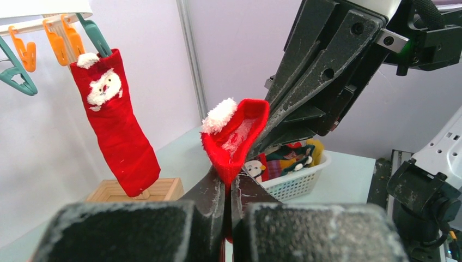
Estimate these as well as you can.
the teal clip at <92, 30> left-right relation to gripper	Left.
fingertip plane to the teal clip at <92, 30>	19.9 centimeters.
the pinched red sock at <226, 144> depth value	13.4 centimeters.
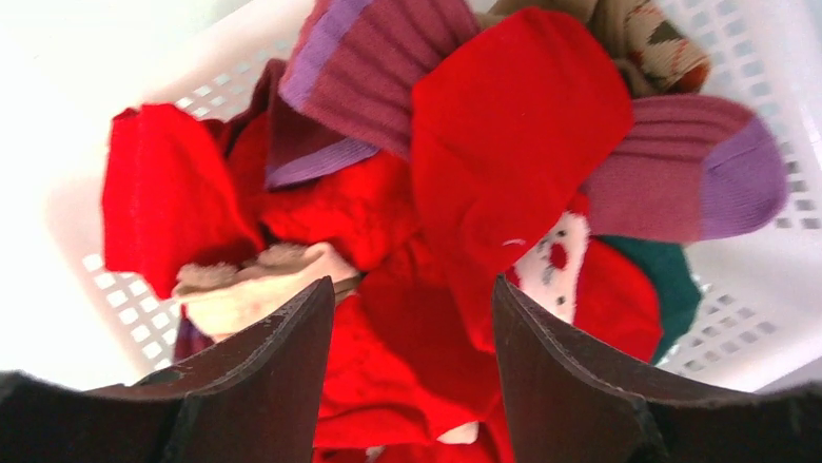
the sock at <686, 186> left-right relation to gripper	Right.
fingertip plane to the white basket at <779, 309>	3.6 centimeters.
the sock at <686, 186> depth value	22.6 centimeters.
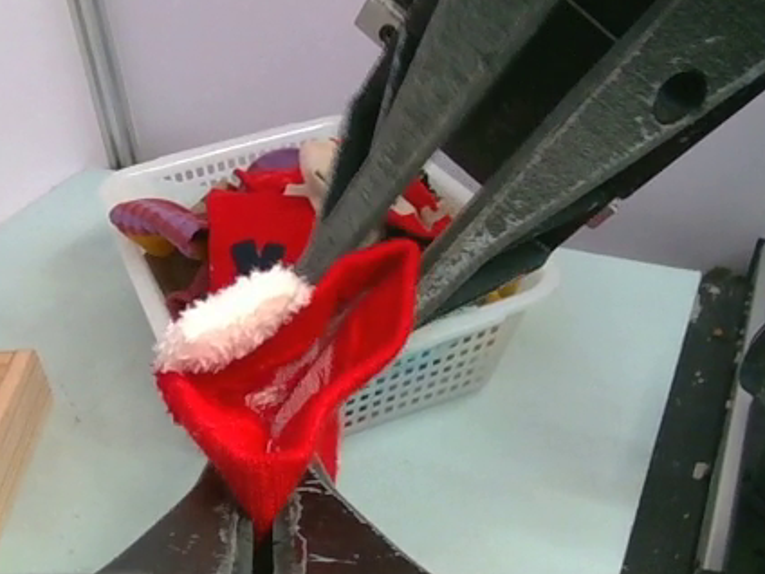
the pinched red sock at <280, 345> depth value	12.6 centimeters.
